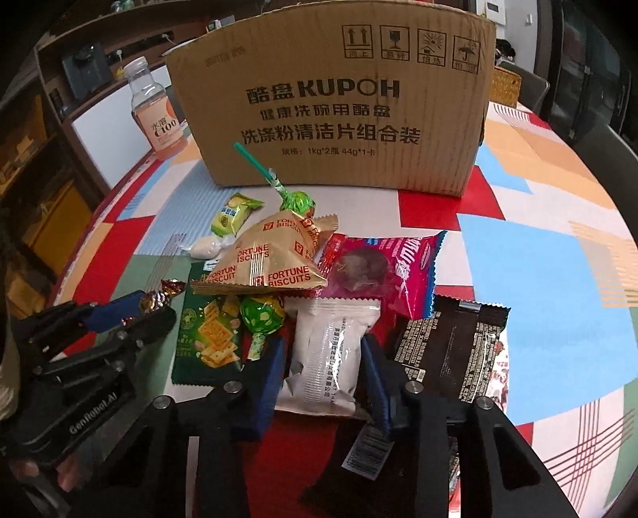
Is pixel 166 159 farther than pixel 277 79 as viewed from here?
Yes

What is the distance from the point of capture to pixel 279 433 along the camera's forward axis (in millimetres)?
104

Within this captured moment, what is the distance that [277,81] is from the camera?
0.121 meters

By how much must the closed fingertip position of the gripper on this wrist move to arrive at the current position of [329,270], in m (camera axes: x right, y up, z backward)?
(0.002, 0.039, -0.001)

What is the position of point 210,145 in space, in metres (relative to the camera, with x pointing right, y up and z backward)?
(-0.096, 0.110, -0.173)

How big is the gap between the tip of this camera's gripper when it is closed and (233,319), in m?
0.053

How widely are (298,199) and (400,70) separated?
4.35 inches

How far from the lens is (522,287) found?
0.127m

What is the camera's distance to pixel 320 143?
6.31 inches

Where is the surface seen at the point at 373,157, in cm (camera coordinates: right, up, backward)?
(3.7, 8.5, -16.2)

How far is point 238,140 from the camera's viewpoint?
16.7 cm

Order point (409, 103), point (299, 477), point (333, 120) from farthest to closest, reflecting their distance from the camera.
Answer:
point (333, 120), point (409, 103), point (299, 477)

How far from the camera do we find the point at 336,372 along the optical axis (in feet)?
0.317

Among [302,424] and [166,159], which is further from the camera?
[166,159]

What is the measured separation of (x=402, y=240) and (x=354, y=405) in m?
0.079

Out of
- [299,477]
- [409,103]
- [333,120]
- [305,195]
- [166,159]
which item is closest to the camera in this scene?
[299,477]

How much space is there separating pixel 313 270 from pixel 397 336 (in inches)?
2.04

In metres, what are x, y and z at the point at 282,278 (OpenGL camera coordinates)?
(-0.018, -0.002, -0.109)

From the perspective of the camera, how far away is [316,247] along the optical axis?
13.6 cm

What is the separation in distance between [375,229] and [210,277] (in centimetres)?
11.2

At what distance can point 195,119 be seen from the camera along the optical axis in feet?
0.492

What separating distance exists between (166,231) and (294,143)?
14.7 cm

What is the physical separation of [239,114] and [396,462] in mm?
227

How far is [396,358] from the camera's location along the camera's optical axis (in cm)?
10.5

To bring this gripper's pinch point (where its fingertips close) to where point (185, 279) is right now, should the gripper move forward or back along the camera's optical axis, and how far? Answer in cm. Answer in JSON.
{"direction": "forward", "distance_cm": 3.6}

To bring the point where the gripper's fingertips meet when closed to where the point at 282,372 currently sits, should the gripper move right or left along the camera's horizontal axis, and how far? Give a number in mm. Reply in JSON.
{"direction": "left", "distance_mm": 19}
